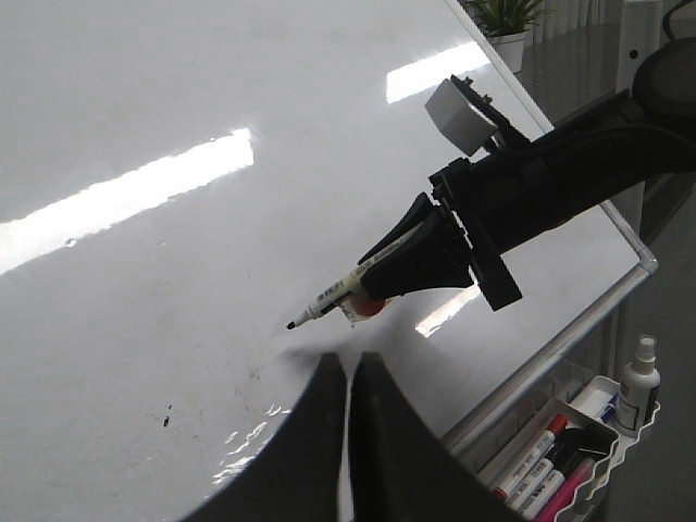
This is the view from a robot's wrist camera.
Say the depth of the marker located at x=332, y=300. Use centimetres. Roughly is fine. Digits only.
37

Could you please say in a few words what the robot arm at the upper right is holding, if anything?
A marker with a black tip

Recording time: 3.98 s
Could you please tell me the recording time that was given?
The recording time given is 3.98 s.

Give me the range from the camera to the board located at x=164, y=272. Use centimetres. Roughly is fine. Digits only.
39

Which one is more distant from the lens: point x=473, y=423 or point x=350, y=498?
point x=473, y=423

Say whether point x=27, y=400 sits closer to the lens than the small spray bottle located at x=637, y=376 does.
yes

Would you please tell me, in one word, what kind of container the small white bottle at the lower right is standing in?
Tray

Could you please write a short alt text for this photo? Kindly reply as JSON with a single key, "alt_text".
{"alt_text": "A black robotic gripper holds a marker in front of a whiteboard, with a tray of markers and a small bottle nearby."}

